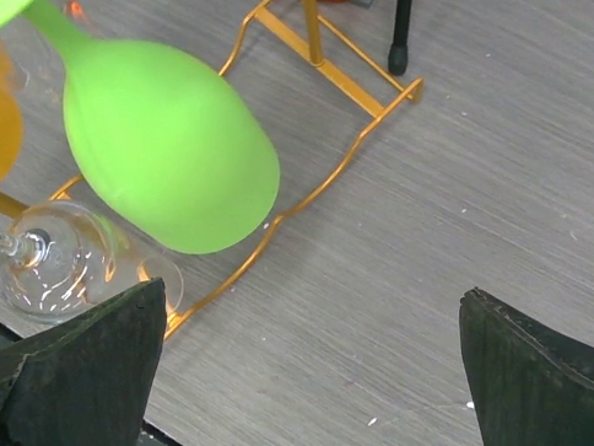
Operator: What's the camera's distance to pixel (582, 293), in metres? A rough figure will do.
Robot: It's about 0.44 m away.
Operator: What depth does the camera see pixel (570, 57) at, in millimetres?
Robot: Depth: 486 mm.
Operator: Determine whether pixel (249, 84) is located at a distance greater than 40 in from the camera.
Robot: No
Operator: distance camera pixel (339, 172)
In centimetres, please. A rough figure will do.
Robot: Somewhere near 47 cm.
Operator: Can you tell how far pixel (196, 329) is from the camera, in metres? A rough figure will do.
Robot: Pixel (196, 329) sits about 0.45 m away.
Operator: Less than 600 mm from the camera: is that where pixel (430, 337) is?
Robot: Yes
